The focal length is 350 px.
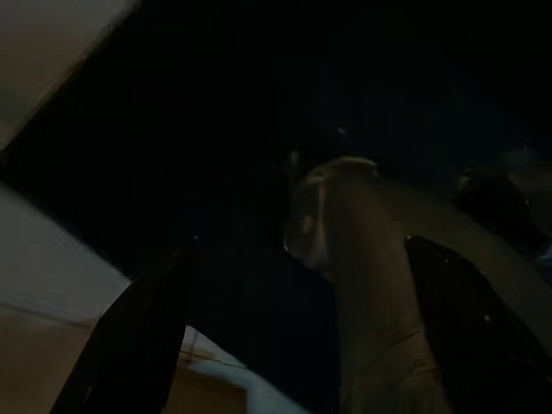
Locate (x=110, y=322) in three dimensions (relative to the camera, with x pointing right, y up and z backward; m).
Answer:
(-0.036, -0.024, -0.075)

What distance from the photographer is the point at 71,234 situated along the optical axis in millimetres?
570

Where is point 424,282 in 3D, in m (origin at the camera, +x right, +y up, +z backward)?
(0.042, -0.020, -0.097)

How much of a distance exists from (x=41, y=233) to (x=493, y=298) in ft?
2.128

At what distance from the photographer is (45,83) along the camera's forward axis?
0.527 m

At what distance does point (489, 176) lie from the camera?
1.193 feet

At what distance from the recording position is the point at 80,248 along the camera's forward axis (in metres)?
0.577

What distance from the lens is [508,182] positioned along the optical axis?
342mm

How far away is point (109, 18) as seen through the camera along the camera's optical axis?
1.728 ft

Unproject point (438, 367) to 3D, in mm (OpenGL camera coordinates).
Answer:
(39, -38, -83)

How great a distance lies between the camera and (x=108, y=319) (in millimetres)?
77

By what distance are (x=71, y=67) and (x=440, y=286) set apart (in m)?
0.617

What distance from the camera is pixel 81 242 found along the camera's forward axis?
1.888 feet

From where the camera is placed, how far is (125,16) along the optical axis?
0.532 m

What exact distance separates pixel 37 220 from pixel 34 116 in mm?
163

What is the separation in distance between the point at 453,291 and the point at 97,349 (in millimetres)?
80
